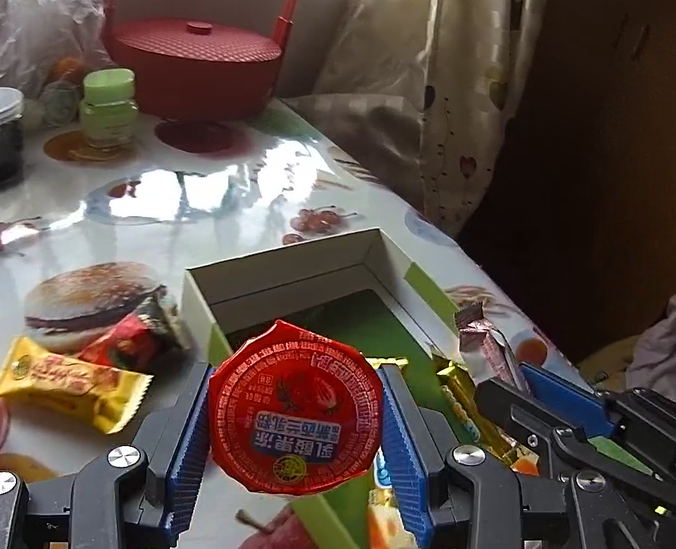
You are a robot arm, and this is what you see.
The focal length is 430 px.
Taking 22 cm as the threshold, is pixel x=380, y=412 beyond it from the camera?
No
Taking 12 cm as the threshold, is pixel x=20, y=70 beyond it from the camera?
Yes
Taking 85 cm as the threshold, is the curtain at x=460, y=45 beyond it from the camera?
No
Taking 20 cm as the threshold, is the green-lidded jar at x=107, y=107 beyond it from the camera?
Yes
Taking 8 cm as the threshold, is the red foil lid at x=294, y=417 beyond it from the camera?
Yes
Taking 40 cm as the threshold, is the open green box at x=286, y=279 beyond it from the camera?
No
